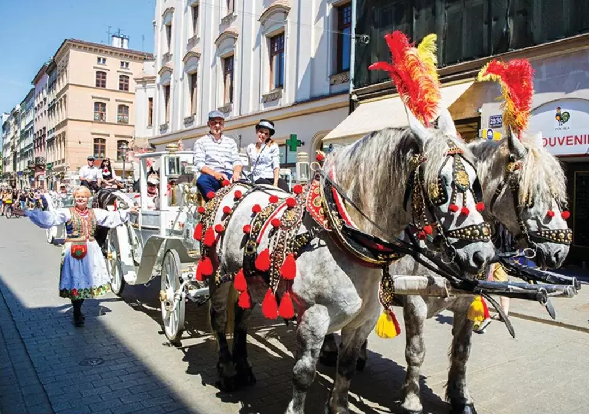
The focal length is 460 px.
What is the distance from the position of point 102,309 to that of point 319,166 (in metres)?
4.54

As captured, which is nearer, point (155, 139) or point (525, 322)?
point (525, 322)

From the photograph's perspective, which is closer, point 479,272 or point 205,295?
point 479,272

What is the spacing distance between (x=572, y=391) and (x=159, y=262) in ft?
13.8

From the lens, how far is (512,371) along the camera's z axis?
4.00 meters

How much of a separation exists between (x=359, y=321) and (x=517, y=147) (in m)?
1.51

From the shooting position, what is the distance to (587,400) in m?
3.37

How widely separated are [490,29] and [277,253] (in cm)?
741

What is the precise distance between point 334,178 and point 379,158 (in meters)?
0.30

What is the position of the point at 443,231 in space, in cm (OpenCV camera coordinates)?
(68, 11, 209)

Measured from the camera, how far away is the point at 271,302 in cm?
263

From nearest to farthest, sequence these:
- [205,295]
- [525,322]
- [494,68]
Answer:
[494,68], [205,295], [525,322]

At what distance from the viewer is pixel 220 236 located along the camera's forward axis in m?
3.61

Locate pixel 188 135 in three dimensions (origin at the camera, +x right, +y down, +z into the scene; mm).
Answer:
(-3773, -2566, 16573)

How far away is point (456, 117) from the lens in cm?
902

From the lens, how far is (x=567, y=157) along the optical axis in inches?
296

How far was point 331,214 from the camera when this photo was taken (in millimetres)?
2443

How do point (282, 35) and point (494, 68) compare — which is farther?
point (282, 35)

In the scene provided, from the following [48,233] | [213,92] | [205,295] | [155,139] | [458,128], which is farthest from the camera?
[155,139]

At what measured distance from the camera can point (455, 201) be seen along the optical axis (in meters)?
2.05

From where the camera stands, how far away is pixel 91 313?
5.82m

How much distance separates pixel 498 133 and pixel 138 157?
451 cm

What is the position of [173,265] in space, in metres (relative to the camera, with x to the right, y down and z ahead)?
(-1.27, 0.62, 4.91)
